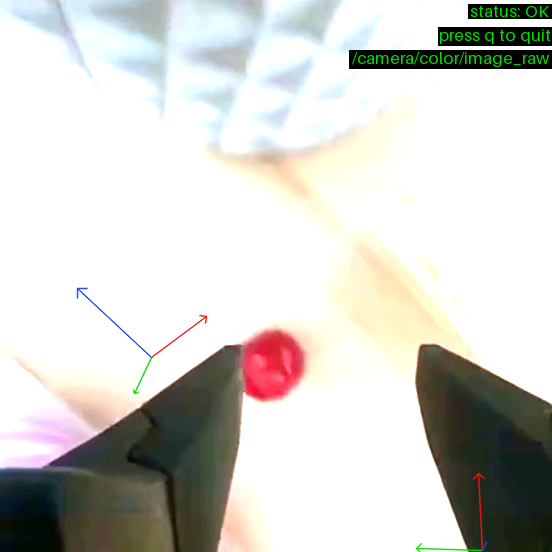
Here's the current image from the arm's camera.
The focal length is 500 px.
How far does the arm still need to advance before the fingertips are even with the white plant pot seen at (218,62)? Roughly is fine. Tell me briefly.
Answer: 1 cm along the approach axis.
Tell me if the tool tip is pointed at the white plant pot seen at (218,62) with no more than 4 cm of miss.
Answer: No
